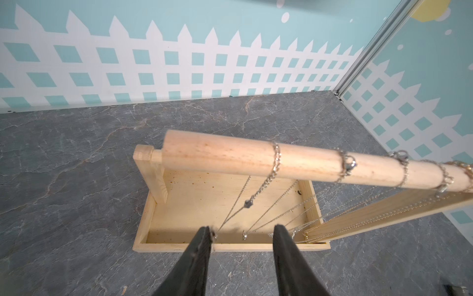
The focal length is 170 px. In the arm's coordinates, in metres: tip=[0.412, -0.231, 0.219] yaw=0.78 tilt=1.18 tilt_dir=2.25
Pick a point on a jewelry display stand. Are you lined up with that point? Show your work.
Jewelry display stand: at (204, 164)
Where the gripper would land if lowered vertically: (207, 270)
Offset right in the picture ~ -0.024 m
Offset up in the picture ~ 0.020 m
Picture right, in the arm's axes = (cos(yaw), sin(yaw)) = (cos(0.78), sin(0.78)) = (0.711, 0.703)
Picture up, in the arm's axes = (-sin(yaw), cos(yaw)) = (-0.703, 0.711)
Move = offset right * picture right + offset up * picture up = -0.024 * (0.711, 0.703) + 0.020 * (-0.703, 0.711) = (-0.031, -0.003) m
Target = tip + move = (0.412, -0.231) + (-0.031, -0.003) = (0.381, -0.234) m
Distance to move = sqrt((-0.031)**2 + (-0.003)**2) = 0.031 m
Lined up (within 0.02 m)? 0.031 >= 0.02, so no
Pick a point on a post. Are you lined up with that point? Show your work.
Post: at (395, 210)
Where the gripper would land if lowered vertically: (207, 270)
Offset right in the picture ~ 0.178 m
Offset up in the picture ~ 0.038 m
Picture right, in the arm's axes = (cos(yaw), sin(yaw)) = (cos(0.78), sin(0.78)) = (0.711, 0.703)
Picture up, in the arm's axes = (-sin(yaw), cos(yaw)) = (-0.703, 0.711)
Move = offset right * picture right + offset up * picture up = 0.178 * (0.711, 0.703) + 0.038 * (-0.703, 0.711) = (0.100, 0.152) m
Target = tip + move = (0.412, -0.231) + (0.100, 0.152) = (0.512, -0.079) m
Distance to move = sqrt(0.100**2 + 0.152**2) = 0.182 m
Lined up (within 0.02 m)? 0.182 >= 0.02, so no
